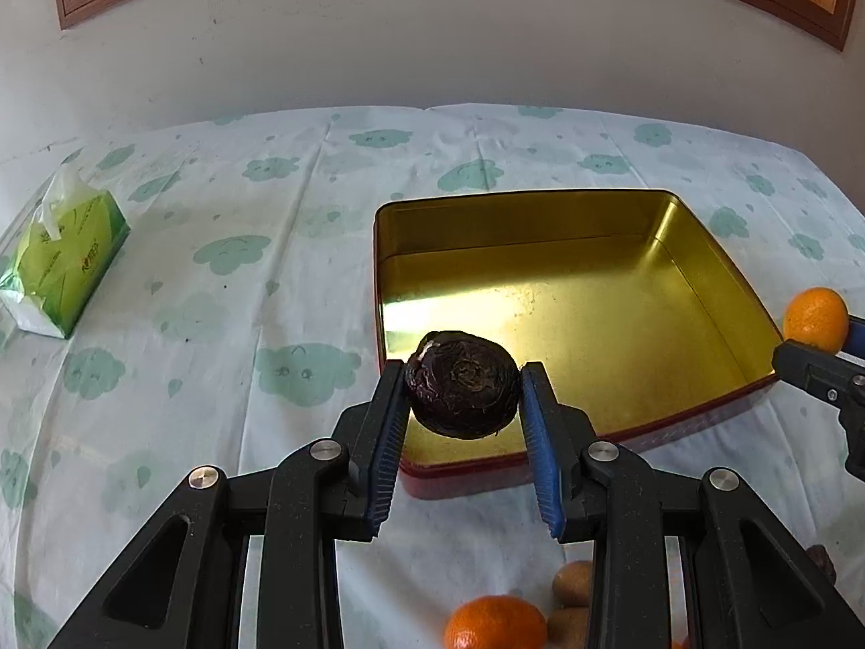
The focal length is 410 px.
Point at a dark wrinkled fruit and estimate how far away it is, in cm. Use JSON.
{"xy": [461, 378], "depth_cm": 10.7}
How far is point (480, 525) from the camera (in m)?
0.173
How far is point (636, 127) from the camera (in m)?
0.490
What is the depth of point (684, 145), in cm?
47.6
